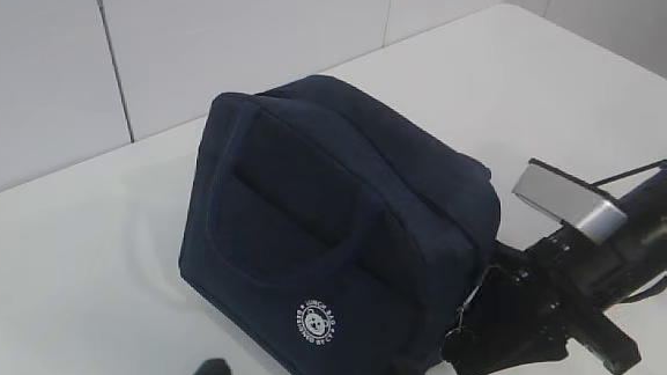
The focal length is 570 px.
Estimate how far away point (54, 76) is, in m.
0.569
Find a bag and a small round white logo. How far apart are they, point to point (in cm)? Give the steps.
Bag: pixel (339, 235), depth: about 37.5 cm
Small round white logo: pixel (316, 322), depth: about 41.6 cm
Difference in the image plane: about 6.4 cm
Depth difference = 41.6 - 37.5 = 4.1 cm
Straight-line distance = sqrt(difference in the image plane^2 + depth difference^2) = sqrt(6.4^2 + 4.1^2) = 7.6 cm
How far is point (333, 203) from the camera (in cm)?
37.1
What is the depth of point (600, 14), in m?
1.155
